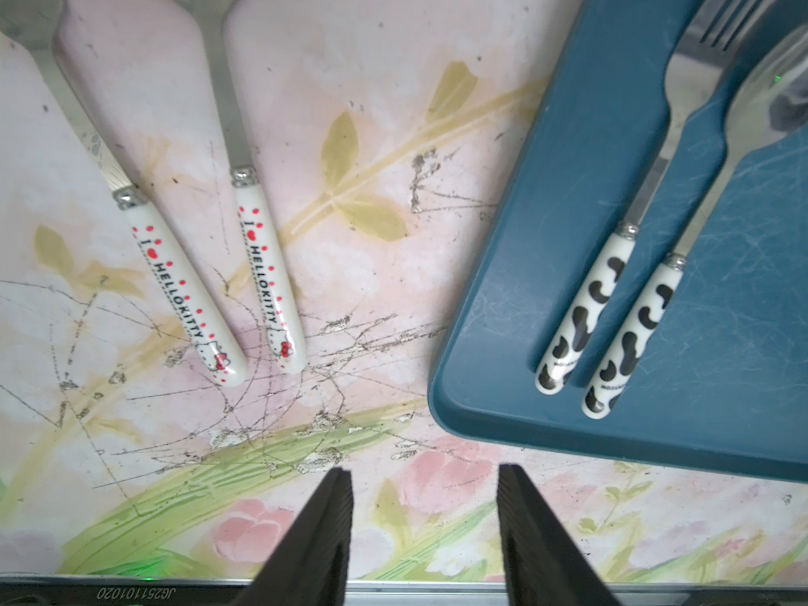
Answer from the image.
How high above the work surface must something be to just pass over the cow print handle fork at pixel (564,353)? 1.9 cm
